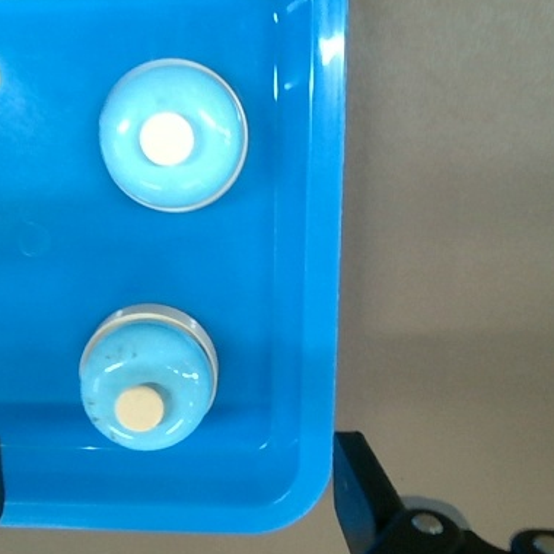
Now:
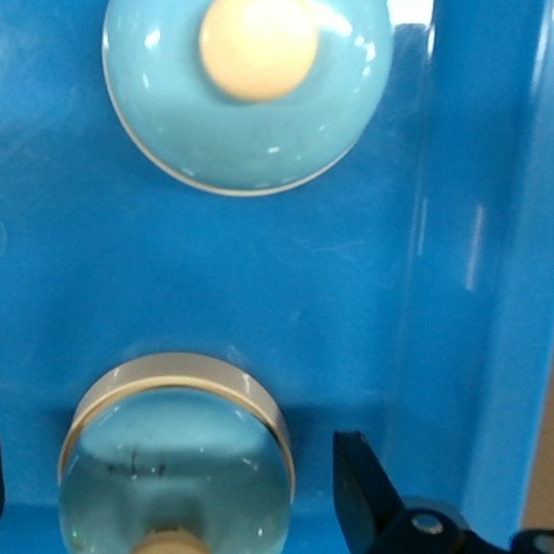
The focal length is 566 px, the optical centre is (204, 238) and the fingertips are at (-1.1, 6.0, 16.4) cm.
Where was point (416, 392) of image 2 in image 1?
[283, 327]
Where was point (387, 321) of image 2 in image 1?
[266, 285]
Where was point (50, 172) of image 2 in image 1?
[74, 201]
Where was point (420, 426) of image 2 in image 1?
[285, 345]
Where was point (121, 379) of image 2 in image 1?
[118, 317]
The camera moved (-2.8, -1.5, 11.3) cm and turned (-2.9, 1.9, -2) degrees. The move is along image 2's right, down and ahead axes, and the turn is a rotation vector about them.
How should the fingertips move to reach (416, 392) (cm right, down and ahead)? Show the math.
In image 1: (283, 327)
Lens distortion: small
Corrected for the turn = (283, 327) rotated by (2.9, -1.9, 2) degrees = (261, 300)
Shift in x = 261 - 416 = -155 px
Pixels from centre = 261 - 204 = 57 px
Depth = (focal length · move right - pixels from centre · move ahead) / shift = (566 · (-2.8) - 57 · 11.3) / (-155) = (-1584.8 - 644.1) / (-155) = -2228.9 / (-155) = 14.4 cm
Right of the camera = (x - centre x) · depth / focal length = (416 - 204) · 14.4 / 566 = 5.4 cm
Down from the camera = (y - centre y) · depth / focal length = (392 - 238) · 14.4 / 566 = 3.9 cm
Offset = (right, down, depth) - fingertips = (5.4, 3.9, 14.4) - (-1.1, 6.0, 16.4) = (6.5, -2.1, -2.0) cm
Between the fingers? no
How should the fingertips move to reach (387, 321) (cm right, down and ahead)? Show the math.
In image 1: (266, 285)
Lens distortion: small
Corrected for the turn = (266, 285) rotated by (2.9, -1.9, 2) degrees = (246, 258)
Shift in x = 246 - 387 = -141 px
Pixels from centre = 246 - 204 = 42 px
Depth = (focal length · move right - pixels from centre · move ahead) / shift = (566 · (-2.8) - 42 · 11.3) / (-141) = (-1584.8 - 474.6) / (-141) = -2059.4 / (-141) = 14.6 cm
Right of the camera = (x - centre x) · depth / focal length = (387 - 204) · 14.6 / 566 = 4.7 cm
Down from the camera = (y - centre y) · depth / focal length = (321 - 238) · 14.6 / 566 = 2.1 cm
Offset = (right, down, depth) - fingertips = (4.7, 2.1, 14.6) - (-1.1, 6.0, 16.4) = (5.8, -3.9, -1.8) cm
Between the fingers? no
